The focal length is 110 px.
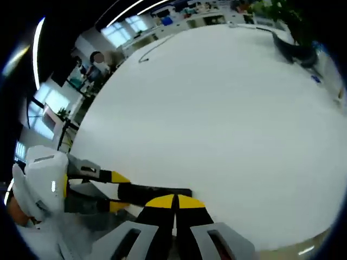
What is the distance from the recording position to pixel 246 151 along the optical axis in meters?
0.145

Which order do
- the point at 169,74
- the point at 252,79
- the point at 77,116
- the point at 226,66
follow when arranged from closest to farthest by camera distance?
the point at 252,79, the point at 226,66, the point at 169,74, the point at 77,116

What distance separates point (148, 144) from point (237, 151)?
167 millimetres

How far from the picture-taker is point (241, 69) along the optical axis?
0.211m

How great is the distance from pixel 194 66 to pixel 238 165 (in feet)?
0.964

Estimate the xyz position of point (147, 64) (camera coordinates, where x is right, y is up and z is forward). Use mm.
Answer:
(-134, 367, 465)

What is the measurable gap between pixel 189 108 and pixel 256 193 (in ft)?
0.645

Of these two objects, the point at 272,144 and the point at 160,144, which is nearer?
the point at 272,144

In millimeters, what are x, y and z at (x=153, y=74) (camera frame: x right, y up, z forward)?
(-80, 247, 376)

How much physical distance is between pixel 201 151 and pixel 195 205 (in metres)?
0.102

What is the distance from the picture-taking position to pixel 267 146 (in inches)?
5.10

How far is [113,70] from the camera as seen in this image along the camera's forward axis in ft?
5.507

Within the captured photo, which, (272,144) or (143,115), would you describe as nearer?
(272,144)

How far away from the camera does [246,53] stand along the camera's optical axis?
0.228 metres

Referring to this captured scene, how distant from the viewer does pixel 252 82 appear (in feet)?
0.599

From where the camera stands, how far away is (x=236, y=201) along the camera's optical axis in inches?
4.79

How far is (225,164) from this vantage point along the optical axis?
0.152 meters
